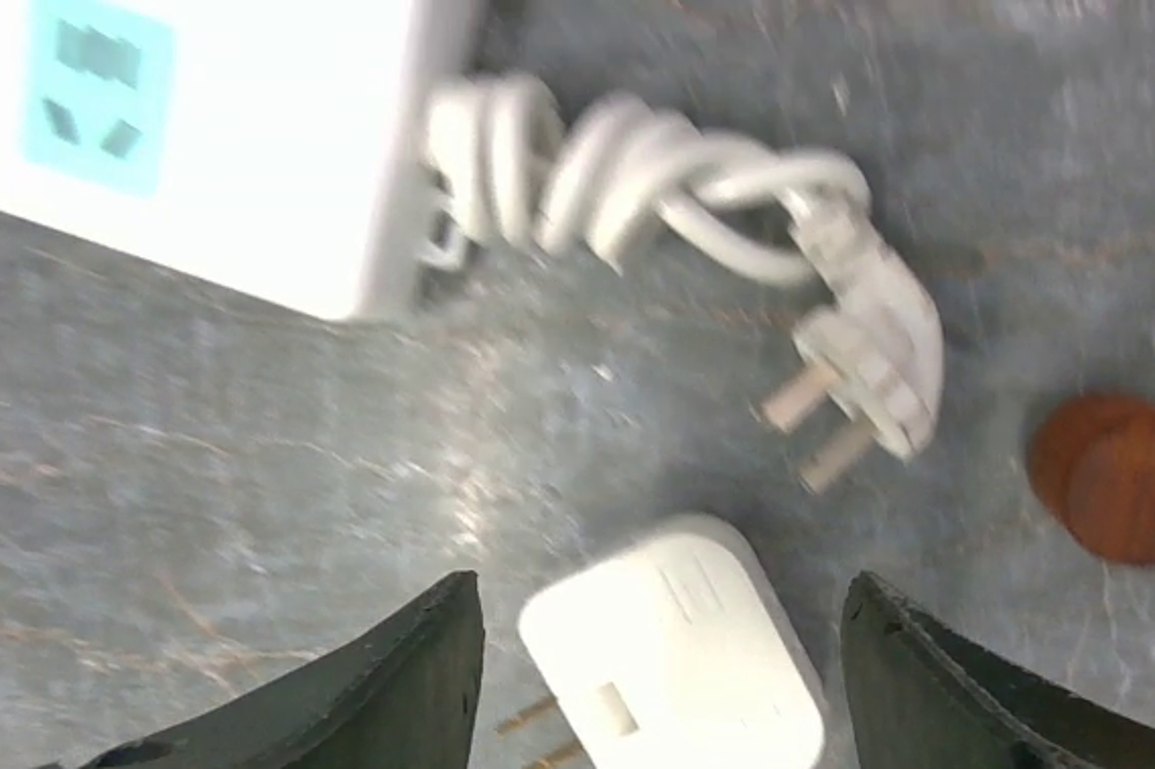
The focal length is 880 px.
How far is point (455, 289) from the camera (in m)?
0.200
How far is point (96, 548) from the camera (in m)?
0.233
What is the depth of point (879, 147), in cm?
17.9
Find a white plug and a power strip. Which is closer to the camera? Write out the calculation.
White plug: pixel (660, 640), depth ≈ 19.5 cm
Power strip: pixel (193, 130), depth ≈ 16.8 cm
Comparison: 16.8 < 19.5
Closer to the camera: power strip
